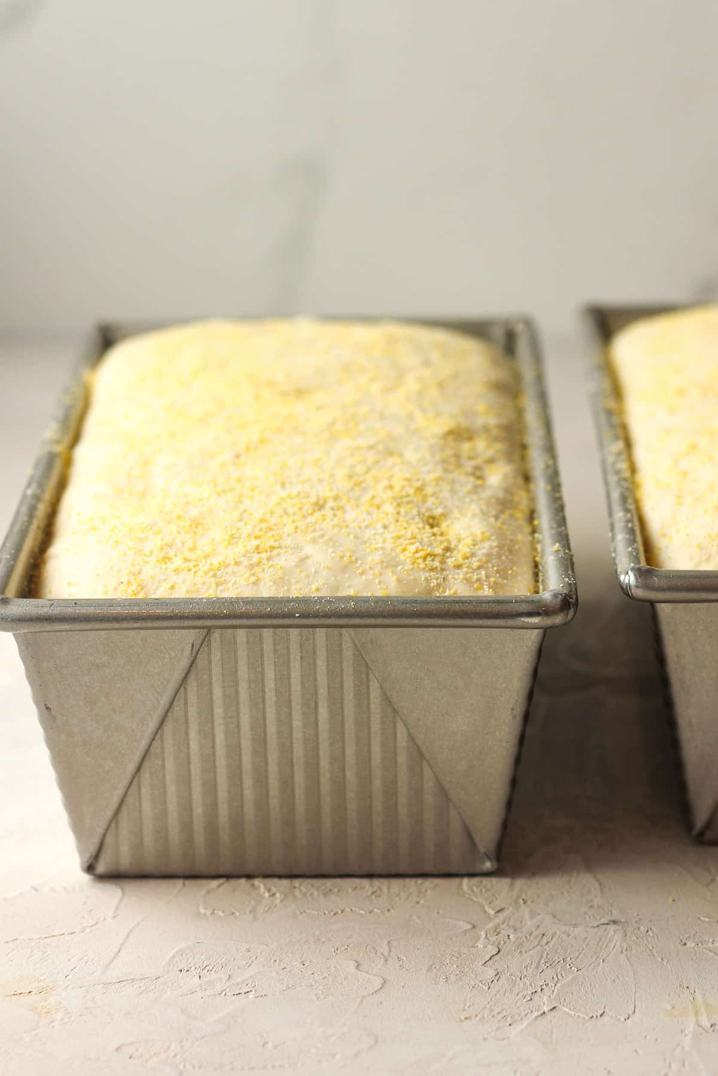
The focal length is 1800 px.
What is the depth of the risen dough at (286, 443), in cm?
44.8
